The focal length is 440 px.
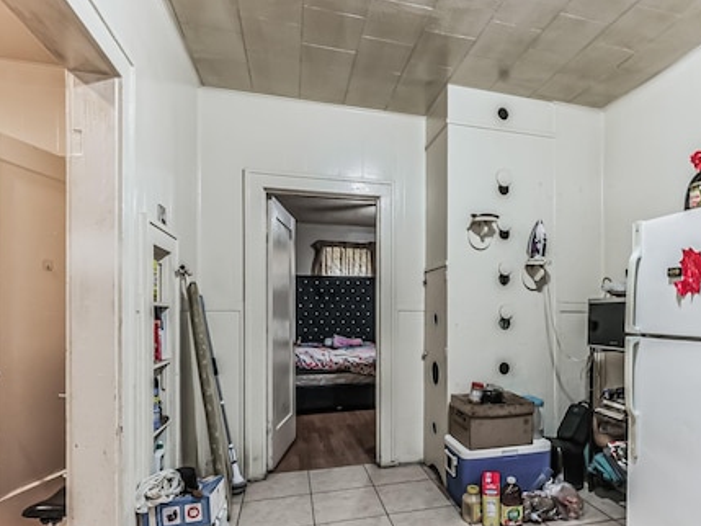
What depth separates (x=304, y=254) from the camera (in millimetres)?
7465

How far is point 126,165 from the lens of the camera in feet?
6.19

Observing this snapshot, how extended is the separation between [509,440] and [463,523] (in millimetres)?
549

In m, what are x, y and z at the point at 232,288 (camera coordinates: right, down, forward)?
(-0.82, 0.20, 3.34)

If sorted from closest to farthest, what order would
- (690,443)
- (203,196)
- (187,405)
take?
(690,443)
(187,405)
(203,196)

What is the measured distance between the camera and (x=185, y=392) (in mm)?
2811

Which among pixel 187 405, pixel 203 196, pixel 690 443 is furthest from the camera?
pixel 203 196

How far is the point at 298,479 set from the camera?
320 centimetres

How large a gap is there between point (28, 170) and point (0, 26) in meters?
0.71

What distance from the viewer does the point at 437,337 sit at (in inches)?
126

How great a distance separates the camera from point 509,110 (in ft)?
10.5

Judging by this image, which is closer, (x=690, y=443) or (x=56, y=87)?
(x=690, y=443)

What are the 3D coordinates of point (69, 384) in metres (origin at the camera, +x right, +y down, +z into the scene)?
(-1.02, 0.46, 1.77)

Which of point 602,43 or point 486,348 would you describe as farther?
point 486,348

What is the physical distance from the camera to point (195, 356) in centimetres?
281

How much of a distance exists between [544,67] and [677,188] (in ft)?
3.76

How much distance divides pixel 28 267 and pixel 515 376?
301cm

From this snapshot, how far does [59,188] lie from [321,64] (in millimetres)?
1666

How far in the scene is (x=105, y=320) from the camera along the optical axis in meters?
1.78

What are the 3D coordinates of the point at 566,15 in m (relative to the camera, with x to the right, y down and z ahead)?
(1.15, -1.30, 2.30)

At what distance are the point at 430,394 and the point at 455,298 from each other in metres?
0.81

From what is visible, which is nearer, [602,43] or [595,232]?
[602,43]

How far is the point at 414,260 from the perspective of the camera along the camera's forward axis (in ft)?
11.5
